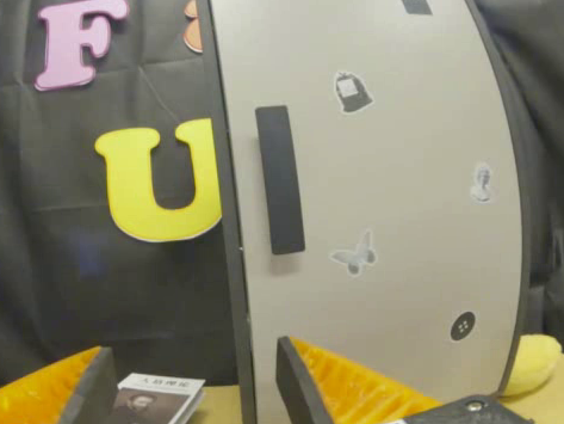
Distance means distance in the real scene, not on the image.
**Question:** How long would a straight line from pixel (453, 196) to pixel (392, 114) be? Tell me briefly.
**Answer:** About 138 mm, straight-line.

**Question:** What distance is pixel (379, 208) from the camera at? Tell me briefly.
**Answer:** Roughly 424 mm from the viewpoint.

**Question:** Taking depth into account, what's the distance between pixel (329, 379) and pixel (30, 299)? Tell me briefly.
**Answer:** Around 1006 mm.

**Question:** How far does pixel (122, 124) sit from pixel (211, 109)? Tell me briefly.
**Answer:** Close to 631 mm.

